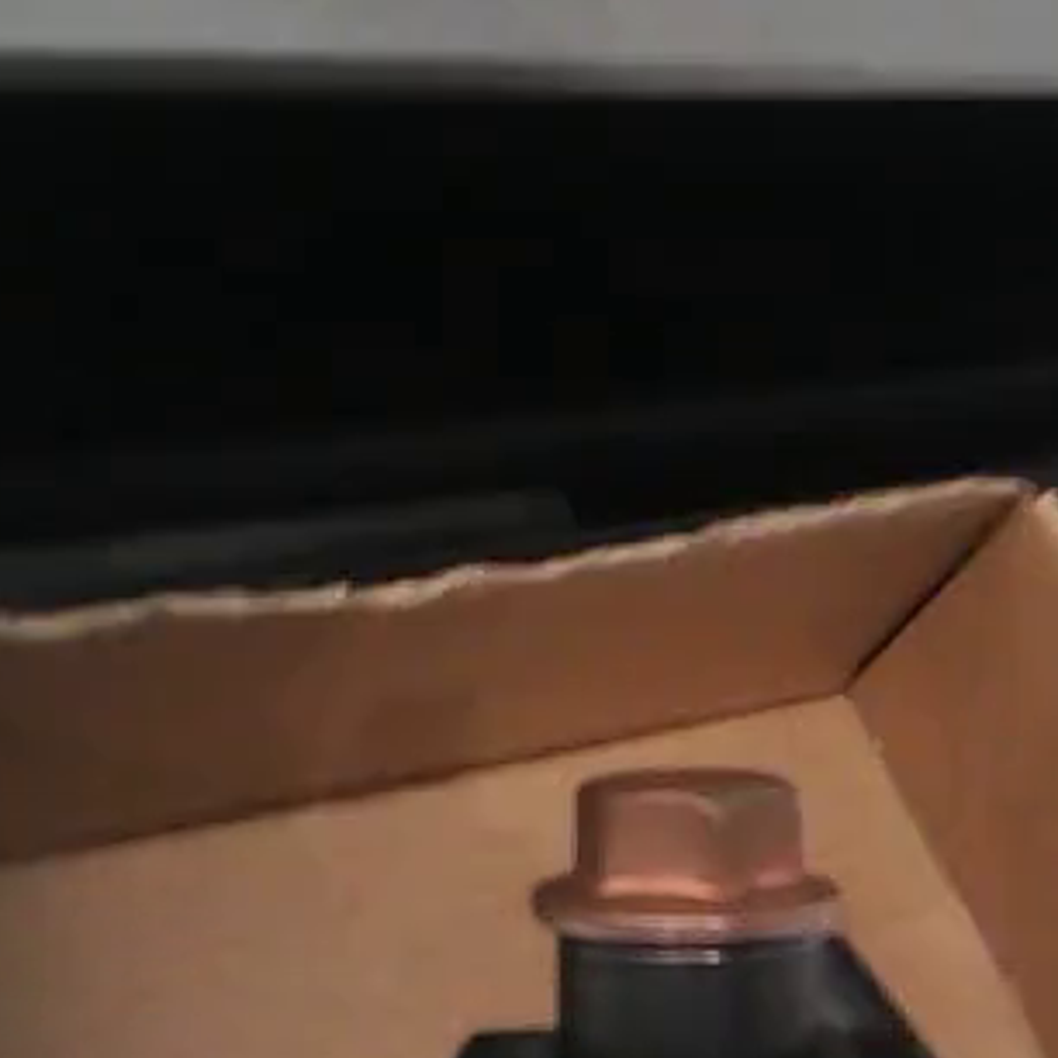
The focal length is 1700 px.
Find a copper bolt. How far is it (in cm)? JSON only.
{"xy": [682, 852], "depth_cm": 10.8}
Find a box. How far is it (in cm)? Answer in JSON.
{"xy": [153, 883], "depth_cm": 20.8}
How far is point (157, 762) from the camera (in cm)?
19.3
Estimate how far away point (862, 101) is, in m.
0.258
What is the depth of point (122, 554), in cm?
23.6
